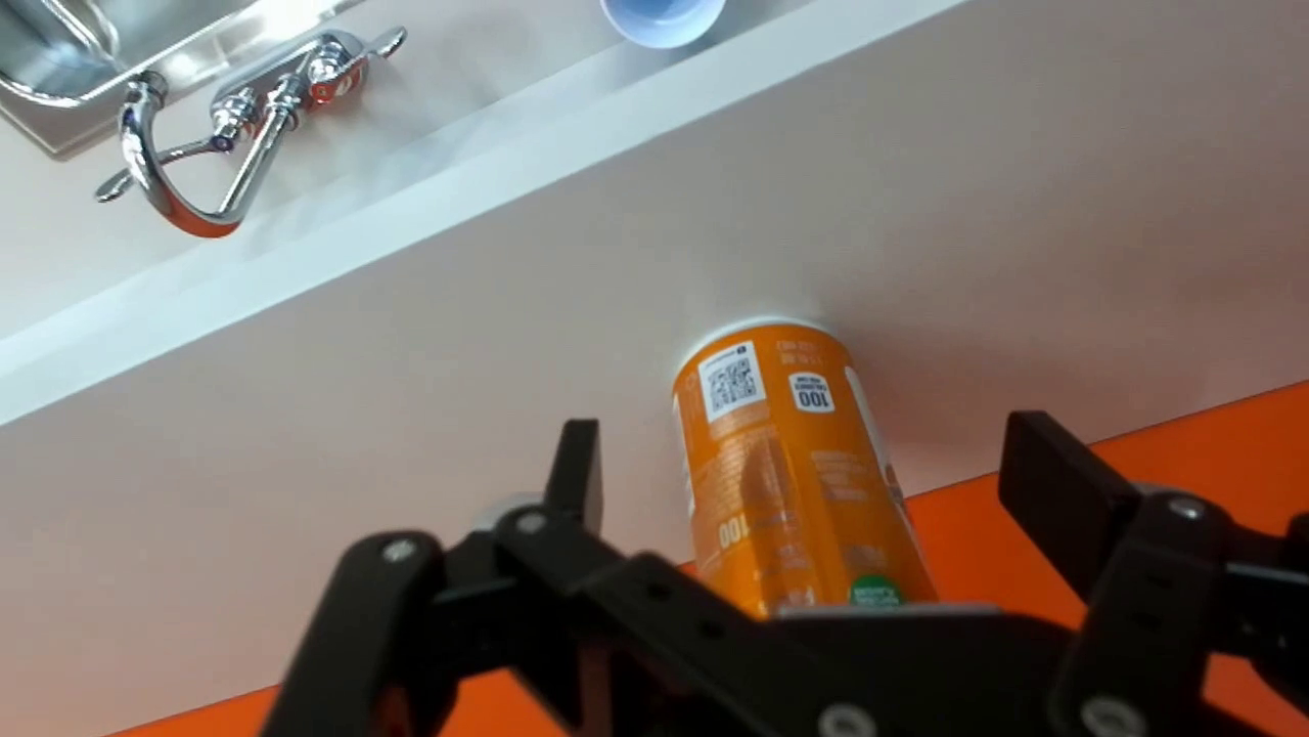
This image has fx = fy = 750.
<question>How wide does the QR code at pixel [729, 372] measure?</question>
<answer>roughly 1.6 cm</answer>
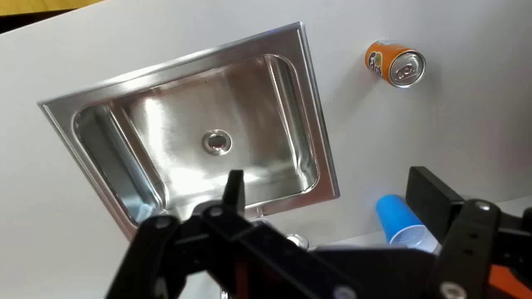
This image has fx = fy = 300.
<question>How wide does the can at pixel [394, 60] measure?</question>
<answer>roughly 5.7 cm</answer>
